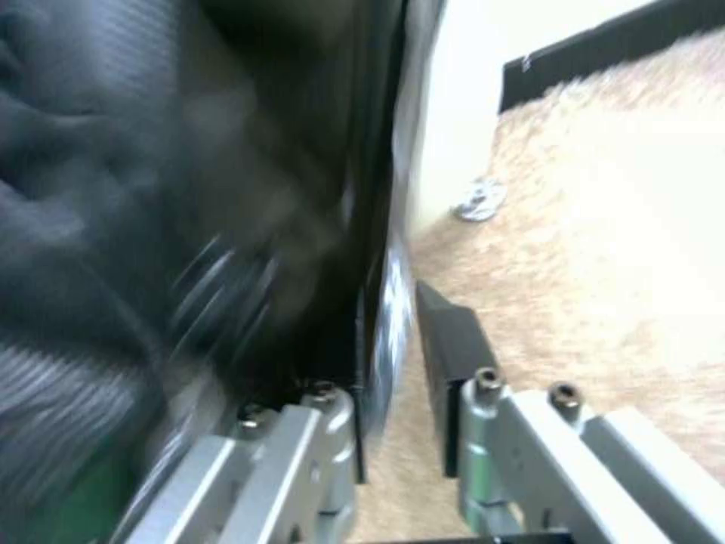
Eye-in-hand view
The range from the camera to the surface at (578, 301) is 14 in.
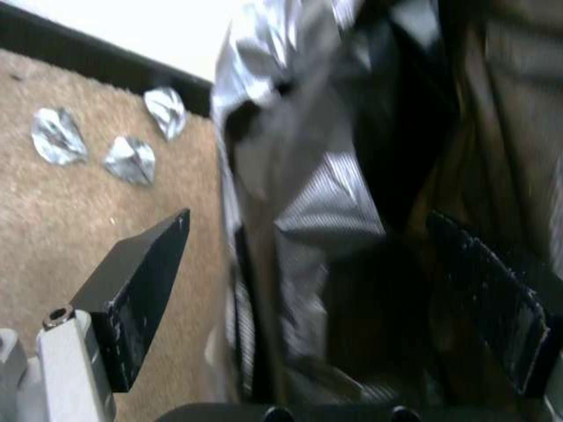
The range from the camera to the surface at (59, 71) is 15 in.
